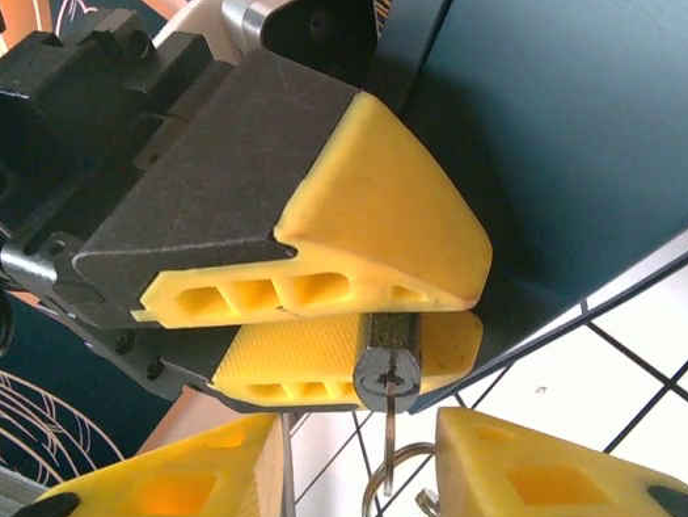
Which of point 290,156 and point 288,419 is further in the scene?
point 288,419

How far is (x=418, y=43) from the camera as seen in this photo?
9.8 cm

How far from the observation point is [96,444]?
652mm

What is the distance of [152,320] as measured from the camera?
0.10 metres

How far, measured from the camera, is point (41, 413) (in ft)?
2.06

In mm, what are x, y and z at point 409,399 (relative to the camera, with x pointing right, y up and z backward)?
(13, -28, -103)

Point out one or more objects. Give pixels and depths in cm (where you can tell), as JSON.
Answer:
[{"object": "thin metal key", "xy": [388, 429]}, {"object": "wire ring", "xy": [399, 503]}, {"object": "padlock", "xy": [385, 370], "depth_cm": 9.8}]

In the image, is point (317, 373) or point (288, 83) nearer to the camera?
point (288, 83)

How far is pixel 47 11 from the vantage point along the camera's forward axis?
1.624ft

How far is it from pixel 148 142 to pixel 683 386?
263mm

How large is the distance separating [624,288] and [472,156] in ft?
0.85

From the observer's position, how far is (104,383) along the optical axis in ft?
2.07

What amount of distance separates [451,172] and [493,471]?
0.194 feet

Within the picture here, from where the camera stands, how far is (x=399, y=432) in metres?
0.42

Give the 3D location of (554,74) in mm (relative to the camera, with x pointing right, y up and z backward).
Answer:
(32, 28, -78)

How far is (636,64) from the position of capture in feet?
0.22
